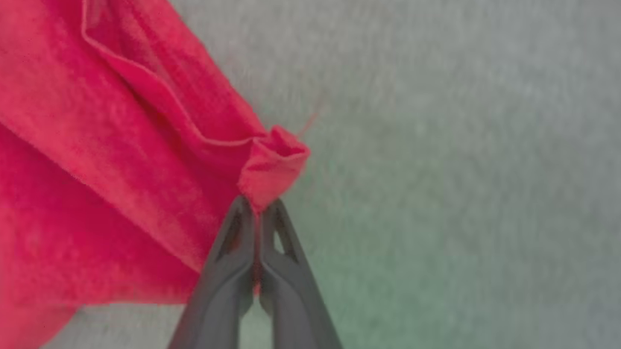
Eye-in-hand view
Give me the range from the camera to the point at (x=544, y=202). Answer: Approximately 0.147 meters
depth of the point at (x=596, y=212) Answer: Approximately 0.149 meters
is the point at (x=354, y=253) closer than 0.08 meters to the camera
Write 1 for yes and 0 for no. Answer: 0
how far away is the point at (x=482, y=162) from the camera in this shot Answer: Approximately 0.147 meters
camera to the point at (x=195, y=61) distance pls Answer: Approximately 0.129 meters
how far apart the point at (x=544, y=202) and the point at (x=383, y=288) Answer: Approximately 0.067 meters
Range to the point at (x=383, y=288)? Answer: Approximately 0.137 meters
